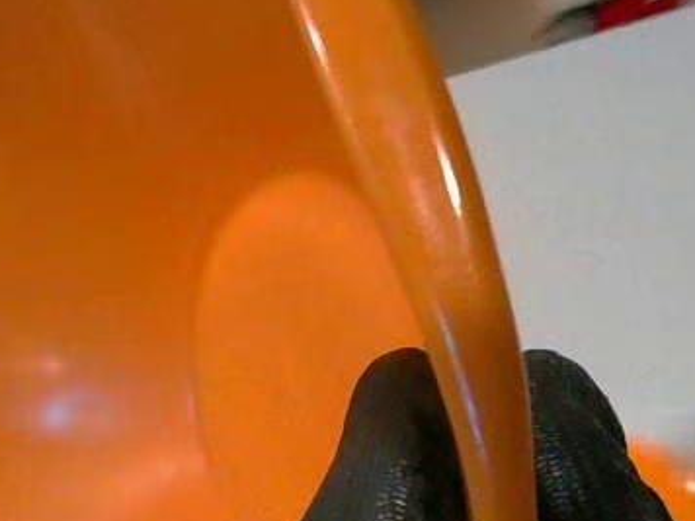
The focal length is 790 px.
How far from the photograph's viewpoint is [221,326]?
0.554 ft

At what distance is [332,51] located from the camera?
0.212 feet

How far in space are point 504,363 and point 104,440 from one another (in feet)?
0.498

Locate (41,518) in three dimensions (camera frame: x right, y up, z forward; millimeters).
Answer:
(-74, -63, 193)

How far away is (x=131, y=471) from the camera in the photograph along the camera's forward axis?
0.188 metres

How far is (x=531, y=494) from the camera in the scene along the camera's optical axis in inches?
2.34

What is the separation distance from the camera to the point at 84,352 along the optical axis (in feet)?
0.614

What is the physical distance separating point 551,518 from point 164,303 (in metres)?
0.130

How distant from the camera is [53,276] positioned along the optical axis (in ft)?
0.602

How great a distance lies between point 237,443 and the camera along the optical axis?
0.171 m

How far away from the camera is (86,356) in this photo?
0.614 ft

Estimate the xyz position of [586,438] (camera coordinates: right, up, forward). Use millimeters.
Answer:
(21, -16, 67)

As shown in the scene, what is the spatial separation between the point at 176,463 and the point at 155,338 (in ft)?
0.099

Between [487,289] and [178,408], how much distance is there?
0.138m

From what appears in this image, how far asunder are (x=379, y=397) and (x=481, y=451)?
0.056 feet

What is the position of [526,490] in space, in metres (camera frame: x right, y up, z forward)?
(0.014, -0.018, 0.059)

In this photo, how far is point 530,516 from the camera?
59 millimetres

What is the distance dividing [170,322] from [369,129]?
12.5 centimetres
